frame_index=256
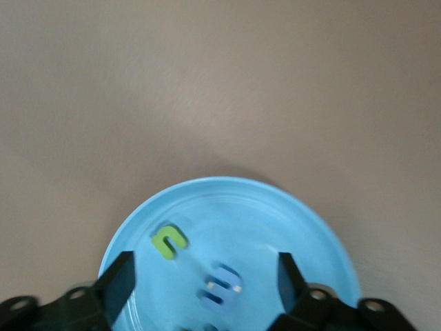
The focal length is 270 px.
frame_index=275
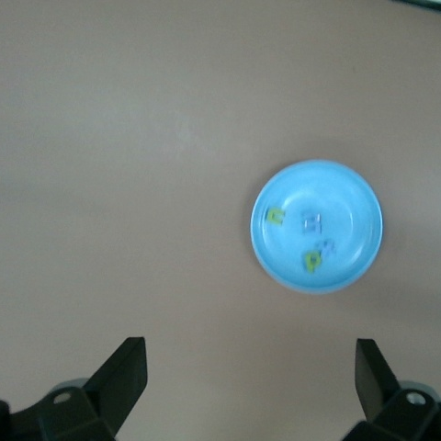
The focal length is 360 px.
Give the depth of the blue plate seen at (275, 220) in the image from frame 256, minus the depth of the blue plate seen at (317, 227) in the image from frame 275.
-13.8 in
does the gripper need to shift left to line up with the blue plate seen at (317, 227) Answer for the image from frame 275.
Nope
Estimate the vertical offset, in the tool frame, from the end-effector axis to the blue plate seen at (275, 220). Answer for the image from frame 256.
Up 0.7 in
